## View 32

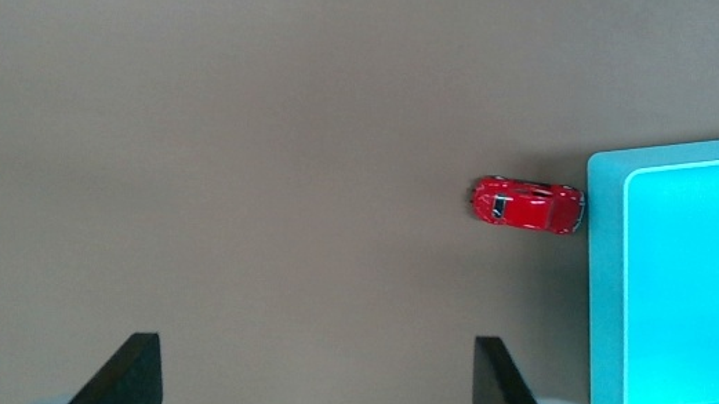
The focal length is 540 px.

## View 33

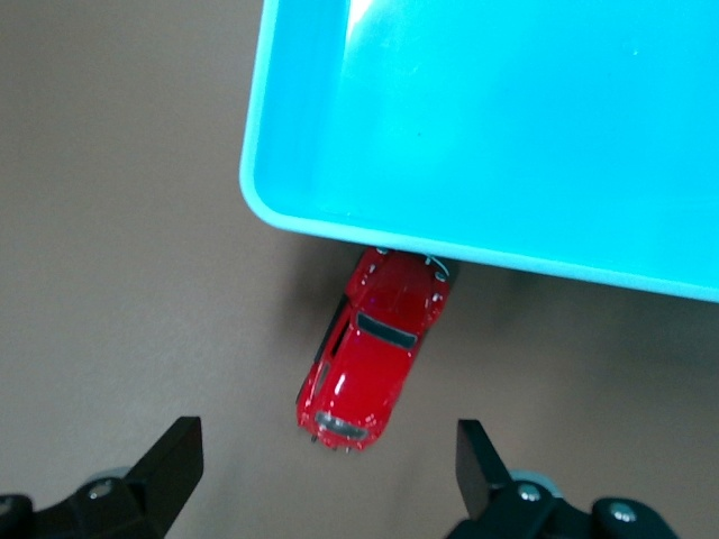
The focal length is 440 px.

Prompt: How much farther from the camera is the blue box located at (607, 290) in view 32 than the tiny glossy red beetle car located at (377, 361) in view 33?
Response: 11.7 inches

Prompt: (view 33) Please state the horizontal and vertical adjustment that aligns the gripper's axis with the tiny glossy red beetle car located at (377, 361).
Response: 0.7 inches to the right and 0.5 inches up

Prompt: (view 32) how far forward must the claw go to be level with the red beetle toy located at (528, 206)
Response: About 13.5 inches

